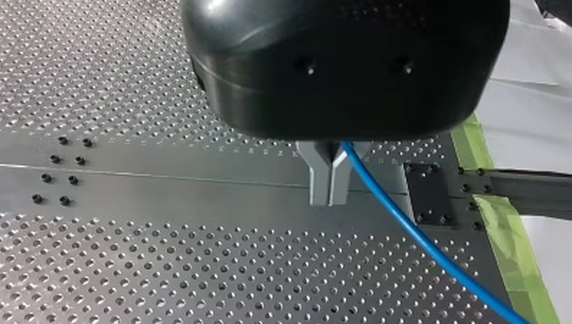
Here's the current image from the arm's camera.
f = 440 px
Of the two, the surface at (244, 308) and the surface at (260, 162), the farther is the surface at (260, 162).
The distance between the camera and the surface at (183, 143) comes out to 58.6 cm.
The segment joining the surface at (244, 308) and the surface at (183, 143) has a length of 24.1 cm.
In the comparison between the surface at (552, 25) and the surface at (64, 241), the closer to the camera is the surface at (64, 241).
